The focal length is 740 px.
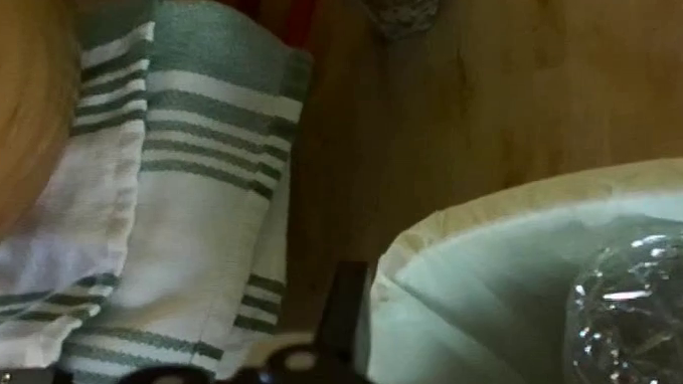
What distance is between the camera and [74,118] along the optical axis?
444mm

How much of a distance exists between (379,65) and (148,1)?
18.3 cm

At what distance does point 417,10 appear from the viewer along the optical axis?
0.517 metres

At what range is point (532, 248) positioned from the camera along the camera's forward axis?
240 millimetres

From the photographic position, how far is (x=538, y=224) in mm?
230

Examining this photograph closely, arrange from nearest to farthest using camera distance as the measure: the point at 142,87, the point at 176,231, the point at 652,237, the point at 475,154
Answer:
1. the point at 652,237
2. the point at 176,231
3. the point at 142,87
4. the point at 475,154

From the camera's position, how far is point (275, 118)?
419 millimetres

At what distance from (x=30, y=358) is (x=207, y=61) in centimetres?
17.7

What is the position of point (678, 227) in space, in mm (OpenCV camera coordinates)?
(101, 11, 212)

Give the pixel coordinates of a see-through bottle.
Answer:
(671,336)

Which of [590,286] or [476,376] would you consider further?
[476,376]

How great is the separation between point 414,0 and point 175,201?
0.736 ft

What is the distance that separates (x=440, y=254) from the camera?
0.248 metres

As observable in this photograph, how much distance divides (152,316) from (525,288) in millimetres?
197

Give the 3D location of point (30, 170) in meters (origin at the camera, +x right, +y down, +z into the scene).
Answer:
(-0.149, -0.010, 0.377)

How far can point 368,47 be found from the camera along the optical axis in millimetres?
567

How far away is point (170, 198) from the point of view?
39.6 cm

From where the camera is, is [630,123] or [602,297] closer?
[602,297]
